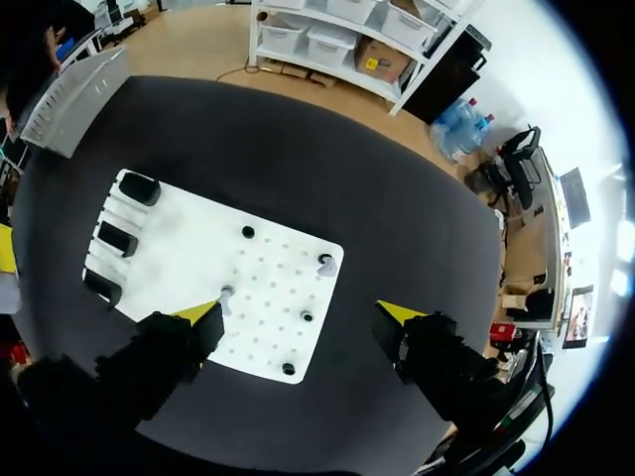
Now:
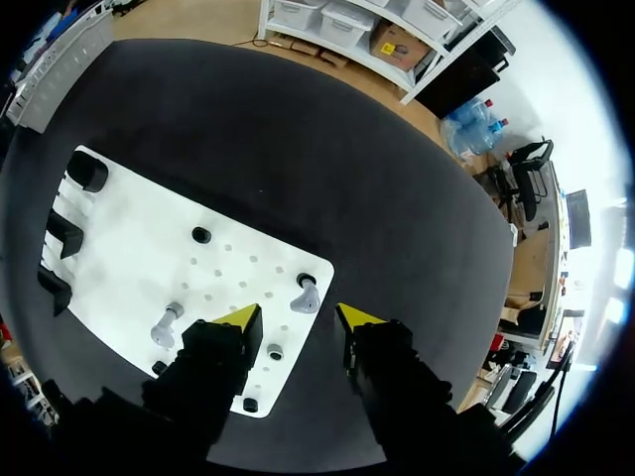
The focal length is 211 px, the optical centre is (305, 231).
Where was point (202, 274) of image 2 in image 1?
[249, 261]
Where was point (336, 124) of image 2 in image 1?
[334, 147]
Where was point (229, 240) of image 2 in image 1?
[267, 235]
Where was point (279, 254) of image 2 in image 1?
[304, 242]
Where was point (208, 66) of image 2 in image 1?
[230, 106]
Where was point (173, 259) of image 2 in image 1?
[224, 252]
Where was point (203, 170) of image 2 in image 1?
[242, 187]
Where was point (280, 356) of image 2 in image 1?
[311, 318]
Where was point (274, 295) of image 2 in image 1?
[302, 271]
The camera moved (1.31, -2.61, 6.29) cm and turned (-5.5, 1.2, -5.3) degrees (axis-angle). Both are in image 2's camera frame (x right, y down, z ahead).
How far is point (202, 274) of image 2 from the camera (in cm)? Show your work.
Match in image 1: (249, 261)
Lens distortion: too large to triangulate
Depth by eye: about 13.5 cm
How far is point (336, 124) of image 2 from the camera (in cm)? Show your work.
Match in image 1: (334, 147)
Lens distortion: too large to triangulate
Depth by eye: about 17.8 cm
